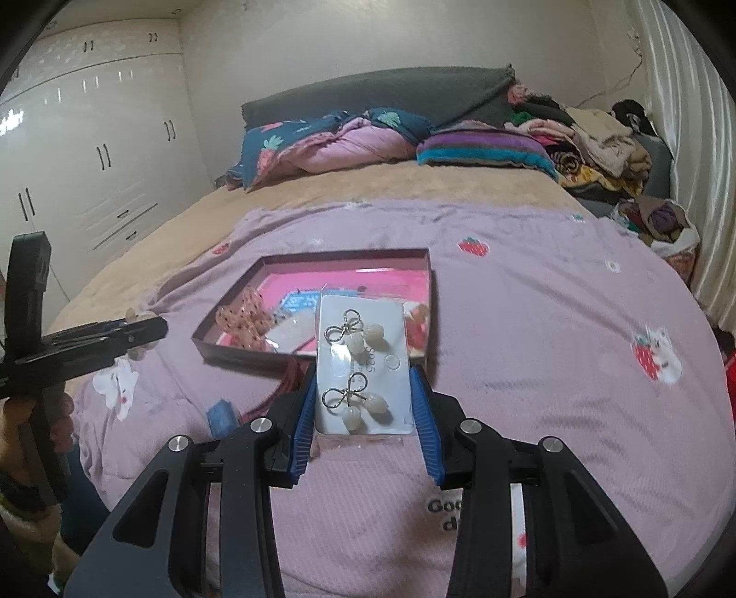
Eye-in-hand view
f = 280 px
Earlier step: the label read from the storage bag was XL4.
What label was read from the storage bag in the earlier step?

The label read from the storage bag was XL4.

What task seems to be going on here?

The gripper seems to be moving a card of earrings into or out of an open box on the bed.

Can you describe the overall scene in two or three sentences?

A bedroom is seen from behind a black two-jawed gripper, which holds a white card carrying a pair of earrings with wire bows and pale beads. Ahead is a bed with a pink strawberry-patterned cover, an open box of small items, and bedding and clothes piled at the far end. White cupboards stand on the left and a pale curtain hangs on the right.

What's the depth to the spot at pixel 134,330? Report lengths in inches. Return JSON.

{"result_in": 6.4}

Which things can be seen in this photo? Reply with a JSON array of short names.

["gripper jaws", "earrings on a white card", "open box", "bed", "pink bed cover", "striped pillow", "bedding", "pile of clothes", "white cupboards", "curtain", "second black gripper-like device", "hand"]

